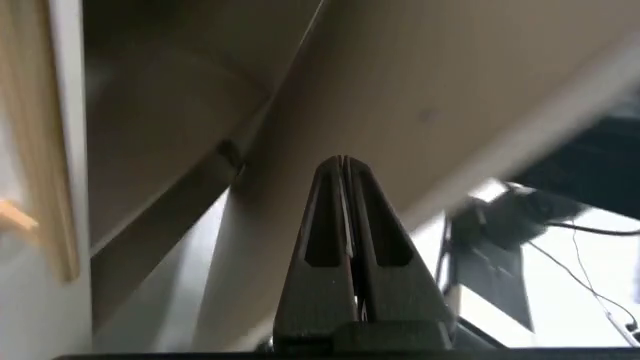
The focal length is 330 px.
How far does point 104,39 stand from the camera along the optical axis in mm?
432

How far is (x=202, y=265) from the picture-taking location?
713mm

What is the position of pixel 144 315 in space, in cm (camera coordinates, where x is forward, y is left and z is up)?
(61.8, 33.4, -25.4)

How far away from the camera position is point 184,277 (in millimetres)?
688

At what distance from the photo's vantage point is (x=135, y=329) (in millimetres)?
599

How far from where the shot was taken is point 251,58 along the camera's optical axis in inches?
20.86

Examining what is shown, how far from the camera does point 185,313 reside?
0.654 metres

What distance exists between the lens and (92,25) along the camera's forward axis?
0.432 metres

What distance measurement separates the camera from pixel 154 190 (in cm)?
32.4

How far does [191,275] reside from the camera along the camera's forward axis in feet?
2.281
